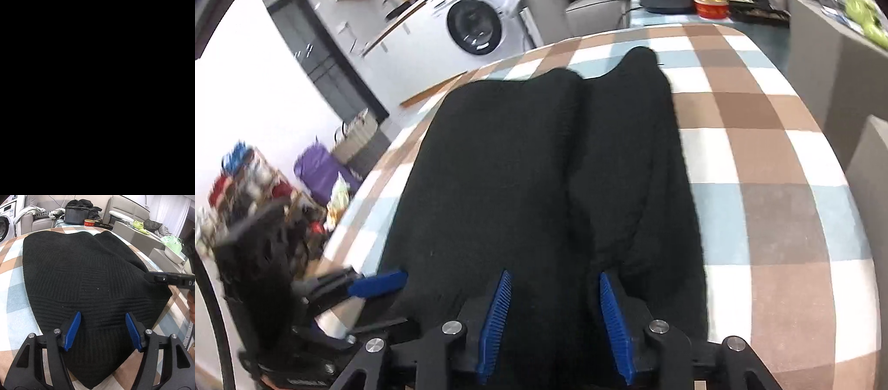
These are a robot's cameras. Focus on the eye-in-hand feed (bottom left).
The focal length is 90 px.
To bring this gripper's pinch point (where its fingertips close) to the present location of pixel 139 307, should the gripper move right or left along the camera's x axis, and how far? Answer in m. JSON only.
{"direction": "right", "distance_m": 0.063}

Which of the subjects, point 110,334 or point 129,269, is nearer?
point 110,334

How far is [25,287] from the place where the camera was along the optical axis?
0.489ft

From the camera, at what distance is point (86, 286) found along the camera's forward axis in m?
0.15

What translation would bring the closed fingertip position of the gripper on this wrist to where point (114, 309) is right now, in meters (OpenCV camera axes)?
(0.019, -0.005, 0.005)

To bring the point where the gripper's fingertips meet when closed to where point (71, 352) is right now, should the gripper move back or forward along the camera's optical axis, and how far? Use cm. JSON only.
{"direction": "back", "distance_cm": 3.9}

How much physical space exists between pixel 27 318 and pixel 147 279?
238 mm

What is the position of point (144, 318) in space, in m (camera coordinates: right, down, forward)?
(0.077, 0.045, 0.135)

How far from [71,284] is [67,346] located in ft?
0.34

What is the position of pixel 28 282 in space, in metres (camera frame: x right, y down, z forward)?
(-0.122, -0.016, 0.129)

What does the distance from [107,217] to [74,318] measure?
9.828 feet

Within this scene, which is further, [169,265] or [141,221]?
[141,221]

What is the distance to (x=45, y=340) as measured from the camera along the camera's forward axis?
6.5 cm

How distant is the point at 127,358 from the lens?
10.3 cm

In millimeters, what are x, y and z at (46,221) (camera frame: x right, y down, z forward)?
(-881, -1154, 1011)

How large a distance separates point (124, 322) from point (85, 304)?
2.56 inches

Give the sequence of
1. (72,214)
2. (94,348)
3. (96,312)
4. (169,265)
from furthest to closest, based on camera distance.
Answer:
(72,214)
(169,265)
(96,312)
(94,348)

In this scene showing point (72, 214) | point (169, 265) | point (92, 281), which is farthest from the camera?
point (72, 214)

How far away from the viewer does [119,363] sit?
96 mm

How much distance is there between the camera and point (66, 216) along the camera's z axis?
2.452 feet

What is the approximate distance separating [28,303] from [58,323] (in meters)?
0.08

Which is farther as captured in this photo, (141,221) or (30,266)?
(141,221)

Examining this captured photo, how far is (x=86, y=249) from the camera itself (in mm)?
225

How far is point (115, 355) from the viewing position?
0.10m

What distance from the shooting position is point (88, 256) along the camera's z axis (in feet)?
0.67

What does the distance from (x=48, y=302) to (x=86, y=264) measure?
0.11 metres

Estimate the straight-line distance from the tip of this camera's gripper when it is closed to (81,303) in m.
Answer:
0.03
